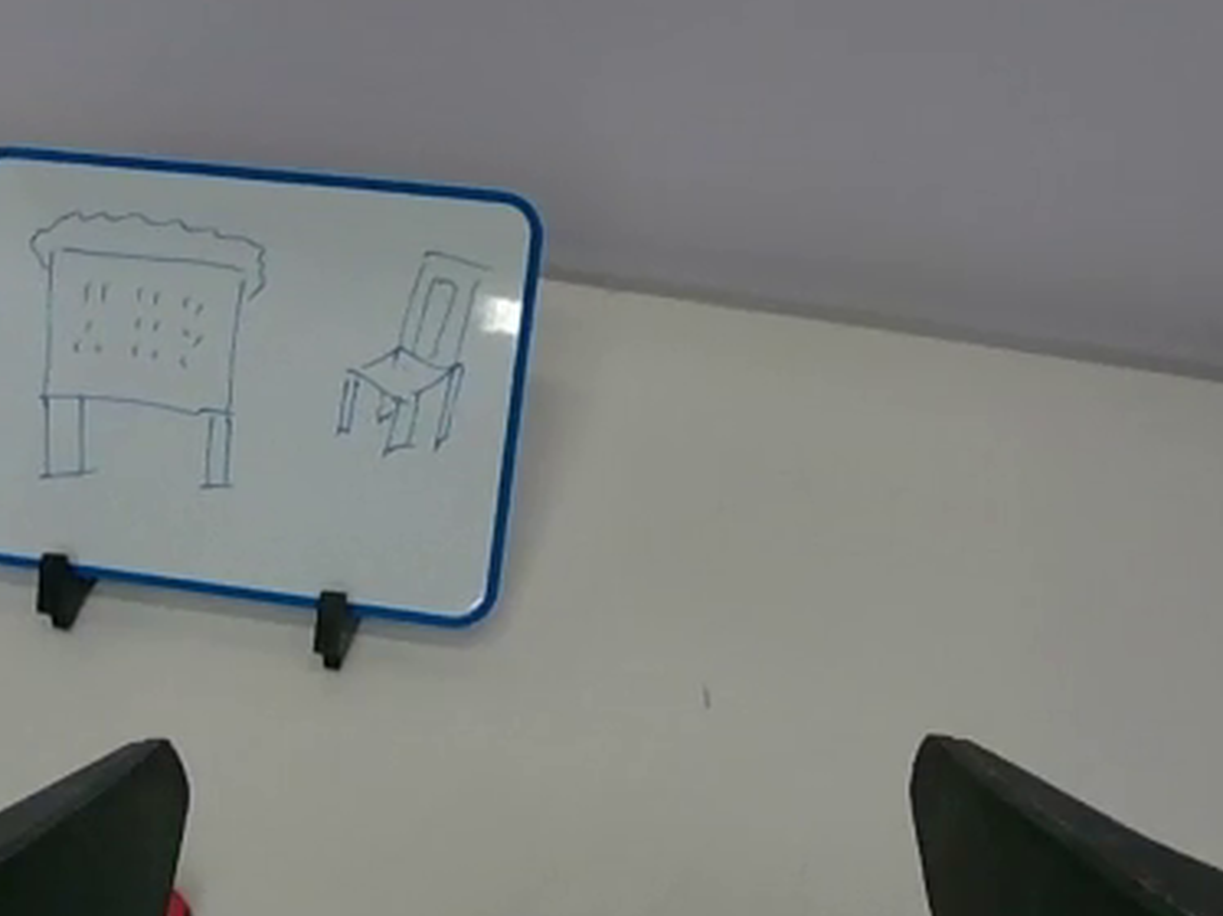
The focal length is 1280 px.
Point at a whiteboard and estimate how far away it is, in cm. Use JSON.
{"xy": [240, 377], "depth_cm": 63.6}
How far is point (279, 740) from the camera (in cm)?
61.6
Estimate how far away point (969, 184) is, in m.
0.737
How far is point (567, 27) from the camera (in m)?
0.720
